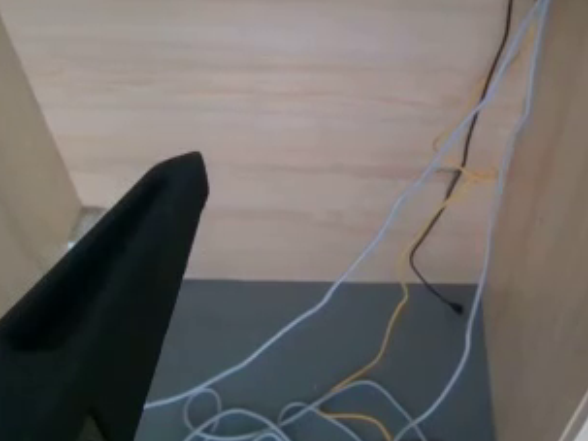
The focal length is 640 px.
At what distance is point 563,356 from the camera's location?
0.748m

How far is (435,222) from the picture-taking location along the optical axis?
3.806ft

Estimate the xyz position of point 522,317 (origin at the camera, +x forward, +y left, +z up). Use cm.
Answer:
(93.6, -33.9, -14.6)

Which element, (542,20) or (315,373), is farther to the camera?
(315,373)

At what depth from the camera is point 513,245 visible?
39.28 inches

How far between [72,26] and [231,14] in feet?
0.734

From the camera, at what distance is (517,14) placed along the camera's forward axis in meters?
0.829

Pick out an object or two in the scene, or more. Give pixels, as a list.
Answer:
- cables (369, 418)

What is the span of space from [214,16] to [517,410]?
0.724m

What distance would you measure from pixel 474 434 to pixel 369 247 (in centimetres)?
37.8

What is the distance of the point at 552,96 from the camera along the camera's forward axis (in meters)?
0.795

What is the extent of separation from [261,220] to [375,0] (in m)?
0.490

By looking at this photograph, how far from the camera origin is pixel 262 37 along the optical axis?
36.69 inches

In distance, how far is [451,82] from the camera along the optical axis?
937 millimetres

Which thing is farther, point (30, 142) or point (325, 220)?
point (325, 220)

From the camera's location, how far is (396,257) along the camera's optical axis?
1.251 meters

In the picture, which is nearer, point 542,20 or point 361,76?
point 542,20

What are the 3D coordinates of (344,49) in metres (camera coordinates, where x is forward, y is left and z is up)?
(0.925, -0.073, 0.240)
